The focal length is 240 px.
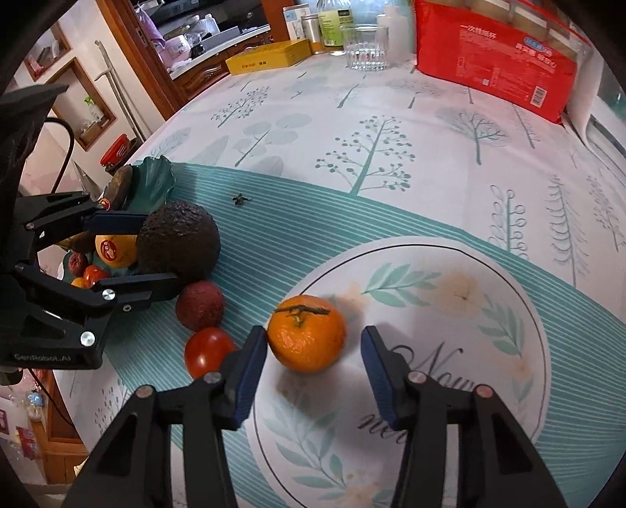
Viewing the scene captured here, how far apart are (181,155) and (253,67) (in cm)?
32.4

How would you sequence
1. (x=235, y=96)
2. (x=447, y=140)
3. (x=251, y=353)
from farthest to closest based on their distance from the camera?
(x=235, y=96), (x=447, y=140), (x=251, y=353)

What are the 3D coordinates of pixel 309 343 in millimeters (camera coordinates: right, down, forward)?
(-2, 33, 103)

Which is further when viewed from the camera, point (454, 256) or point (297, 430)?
point (454, 256)

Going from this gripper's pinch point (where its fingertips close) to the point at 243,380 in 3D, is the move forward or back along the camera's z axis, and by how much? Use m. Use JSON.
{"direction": "back", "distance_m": 0.052}

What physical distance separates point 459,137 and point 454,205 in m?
0.103

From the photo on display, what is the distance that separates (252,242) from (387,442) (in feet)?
0.526

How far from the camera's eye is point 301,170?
0.644ft

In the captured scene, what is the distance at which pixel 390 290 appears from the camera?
0.139 metres

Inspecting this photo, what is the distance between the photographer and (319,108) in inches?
9.60

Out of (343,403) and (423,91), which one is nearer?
(343,403)

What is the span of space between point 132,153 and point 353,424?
1409 millimetres

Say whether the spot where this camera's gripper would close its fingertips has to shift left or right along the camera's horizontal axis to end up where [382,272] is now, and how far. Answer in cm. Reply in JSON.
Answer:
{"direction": "right", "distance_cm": 4.1}

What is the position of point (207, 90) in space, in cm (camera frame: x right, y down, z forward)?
(-24.9, -41.6, 40.1)

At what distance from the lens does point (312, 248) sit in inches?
6.33

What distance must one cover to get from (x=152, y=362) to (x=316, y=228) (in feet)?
0.543

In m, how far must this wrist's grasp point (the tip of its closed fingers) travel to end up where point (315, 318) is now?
0.027

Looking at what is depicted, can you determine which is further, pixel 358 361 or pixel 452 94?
pixel 452 94

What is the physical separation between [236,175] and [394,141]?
0.156 meters

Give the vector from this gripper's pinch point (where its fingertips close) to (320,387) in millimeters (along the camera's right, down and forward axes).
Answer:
(3, 30, -7)

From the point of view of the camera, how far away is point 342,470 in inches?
3.86

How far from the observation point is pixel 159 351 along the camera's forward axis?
14.9cm

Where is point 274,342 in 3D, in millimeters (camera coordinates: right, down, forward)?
(-19, 35, 109)

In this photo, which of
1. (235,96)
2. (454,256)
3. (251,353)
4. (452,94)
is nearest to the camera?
(251,353)

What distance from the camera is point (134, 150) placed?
87.4 centimetres

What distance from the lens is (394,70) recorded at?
284 mm

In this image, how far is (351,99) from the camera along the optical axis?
9.60 inches
